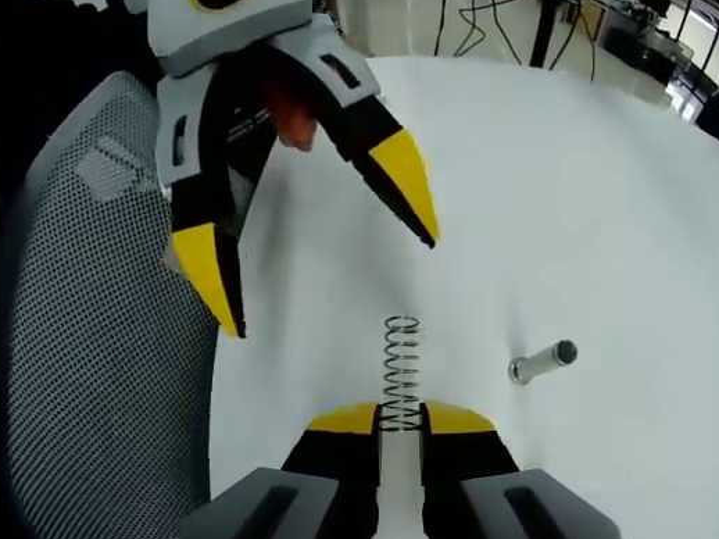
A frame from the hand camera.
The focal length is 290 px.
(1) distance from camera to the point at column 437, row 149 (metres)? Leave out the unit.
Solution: 0.244
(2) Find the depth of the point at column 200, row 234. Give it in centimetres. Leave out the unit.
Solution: 10.5
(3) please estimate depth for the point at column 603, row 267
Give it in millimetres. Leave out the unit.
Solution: 169
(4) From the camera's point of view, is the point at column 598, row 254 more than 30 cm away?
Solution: no
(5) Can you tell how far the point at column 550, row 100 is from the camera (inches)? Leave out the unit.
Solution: 10.8
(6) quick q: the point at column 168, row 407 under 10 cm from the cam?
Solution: no
